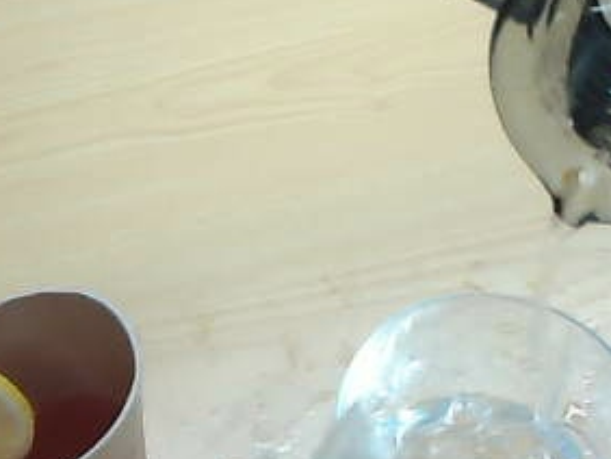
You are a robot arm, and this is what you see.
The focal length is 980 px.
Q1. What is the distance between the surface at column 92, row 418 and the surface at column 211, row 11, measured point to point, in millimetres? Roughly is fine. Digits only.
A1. 313

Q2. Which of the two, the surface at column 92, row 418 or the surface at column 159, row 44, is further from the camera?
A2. surface at column 159, row 44

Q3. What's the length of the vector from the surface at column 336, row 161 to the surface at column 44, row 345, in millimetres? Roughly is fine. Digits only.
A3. 206

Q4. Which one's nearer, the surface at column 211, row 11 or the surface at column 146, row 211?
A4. surface at column 146, row 211

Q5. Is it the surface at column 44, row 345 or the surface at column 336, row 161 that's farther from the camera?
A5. surface at column 336, row 161

